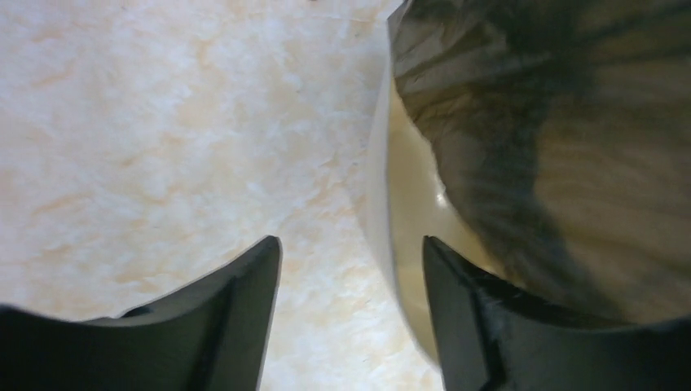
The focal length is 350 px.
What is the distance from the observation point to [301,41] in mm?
421

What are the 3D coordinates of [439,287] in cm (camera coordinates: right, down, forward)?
(3.1, 3.2, 12.1)

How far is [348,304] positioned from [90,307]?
0.948ft

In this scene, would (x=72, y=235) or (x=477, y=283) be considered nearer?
(x=477, y=283)

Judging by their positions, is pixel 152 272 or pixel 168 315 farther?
pixel 152 272

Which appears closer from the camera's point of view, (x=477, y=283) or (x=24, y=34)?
(x=477, y=283)

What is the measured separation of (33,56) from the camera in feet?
1.33

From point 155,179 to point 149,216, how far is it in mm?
42

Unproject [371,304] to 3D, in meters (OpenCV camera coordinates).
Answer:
(0.024, 0.125, 0.405)

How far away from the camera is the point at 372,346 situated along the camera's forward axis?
0.40 metres

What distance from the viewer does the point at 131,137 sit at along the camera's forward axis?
0.40 meters

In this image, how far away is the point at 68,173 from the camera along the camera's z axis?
0.40m

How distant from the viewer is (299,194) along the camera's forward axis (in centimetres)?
40.9

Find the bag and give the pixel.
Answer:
(562, 138)

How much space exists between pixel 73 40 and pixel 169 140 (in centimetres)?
16.6

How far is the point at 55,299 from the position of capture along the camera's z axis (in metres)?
0.39

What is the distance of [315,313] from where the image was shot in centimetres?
40.1

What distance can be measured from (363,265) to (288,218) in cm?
10.2
